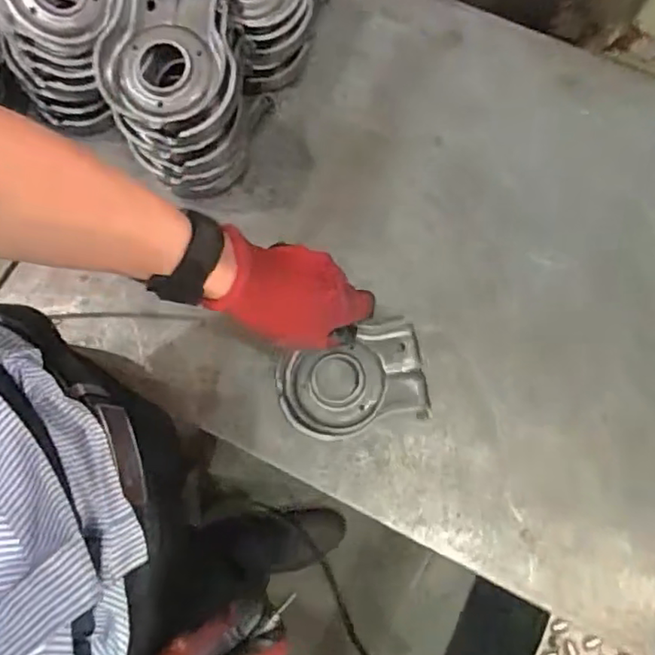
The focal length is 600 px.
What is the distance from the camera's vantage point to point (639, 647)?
466 mm

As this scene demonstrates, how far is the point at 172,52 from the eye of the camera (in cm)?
50.2

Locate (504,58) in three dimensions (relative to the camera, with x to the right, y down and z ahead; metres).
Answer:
(0.180, -0.273, 0.611)

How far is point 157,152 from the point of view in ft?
1.683

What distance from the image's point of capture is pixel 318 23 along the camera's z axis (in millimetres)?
619

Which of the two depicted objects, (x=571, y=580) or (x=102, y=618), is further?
(x=571, y=580)

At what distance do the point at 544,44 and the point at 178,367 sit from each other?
0.488m

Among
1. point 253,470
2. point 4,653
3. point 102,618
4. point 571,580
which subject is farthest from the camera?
point 253,470

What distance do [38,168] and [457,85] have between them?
43.6 centimetres

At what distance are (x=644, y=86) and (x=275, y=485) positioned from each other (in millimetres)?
928

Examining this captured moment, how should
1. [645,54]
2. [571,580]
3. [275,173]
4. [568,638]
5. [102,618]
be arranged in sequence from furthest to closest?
1. [568,638]
2. [645,54]
3. [275,173]
4. [571,580]
5. [102,618]

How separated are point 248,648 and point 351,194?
1.284ft

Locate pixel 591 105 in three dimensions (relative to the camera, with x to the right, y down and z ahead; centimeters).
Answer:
(26.3, -22.1, 60.1)

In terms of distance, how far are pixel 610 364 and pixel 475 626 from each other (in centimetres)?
79.0

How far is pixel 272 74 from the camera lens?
0.582 meters

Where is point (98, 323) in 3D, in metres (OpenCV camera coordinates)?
(-0.207, -0.004, 0.544)

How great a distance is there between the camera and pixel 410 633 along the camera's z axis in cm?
115.1

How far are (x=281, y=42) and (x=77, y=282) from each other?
0.964 feet

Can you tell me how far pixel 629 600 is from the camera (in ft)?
1.570

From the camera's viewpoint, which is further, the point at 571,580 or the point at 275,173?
the point at 275,173

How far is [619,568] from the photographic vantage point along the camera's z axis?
48.7cm

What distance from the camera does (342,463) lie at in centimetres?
50.9

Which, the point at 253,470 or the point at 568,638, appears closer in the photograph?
the point at 568,638
